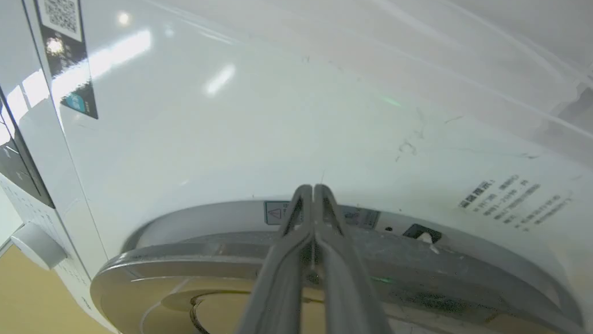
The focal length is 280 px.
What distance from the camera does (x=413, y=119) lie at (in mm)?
124

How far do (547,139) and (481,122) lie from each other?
0.04 meters

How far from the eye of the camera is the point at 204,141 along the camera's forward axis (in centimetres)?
15.4

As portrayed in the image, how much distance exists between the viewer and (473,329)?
13.7 cm

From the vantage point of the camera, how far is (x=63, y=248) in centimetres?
30.2

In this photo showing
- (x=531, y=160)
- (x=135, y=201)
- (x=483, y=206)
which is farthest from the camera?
(x=135, y=201)

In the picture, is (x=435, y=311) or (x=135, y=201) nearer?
(x=435, y=311)

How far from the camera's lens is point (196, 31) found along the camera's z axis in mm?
118

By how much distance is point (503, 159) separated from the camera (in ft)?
0.42

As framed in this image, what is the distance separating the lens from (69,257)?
31.3cm

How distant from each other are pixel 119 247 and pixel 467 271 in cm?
28.0

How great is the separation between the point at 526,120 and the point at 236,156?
151mm

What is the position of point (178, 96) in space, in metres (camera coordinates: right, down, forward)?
(-0.057, -0.034, 0.139)

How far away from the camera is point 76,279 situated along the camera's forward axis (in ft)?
1.18

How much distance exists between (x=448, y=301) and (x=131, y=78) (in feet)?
0.62

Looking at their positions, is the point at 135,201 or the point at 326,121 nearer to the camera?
the point at 326,121

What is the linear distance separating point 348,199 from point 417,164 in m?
0.04

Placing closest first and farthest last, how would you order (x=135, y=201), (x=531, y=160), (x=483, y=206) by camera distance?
1. (x=531, y=160)
2. (x=483, y=206)
3. (x=135, y=201)

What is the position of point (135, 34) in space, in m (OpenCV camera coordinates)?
(-0.069, -0.057, 0.124)

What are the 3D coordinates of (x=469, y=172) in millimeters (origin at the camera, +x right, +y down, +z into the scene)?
(86, 3, 136)

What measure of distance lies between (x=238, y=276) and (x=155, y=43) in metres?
0.13

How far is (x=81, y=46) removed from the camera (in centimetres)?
13.3

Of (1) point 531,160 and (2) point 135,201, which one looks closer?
(1) point 531,160
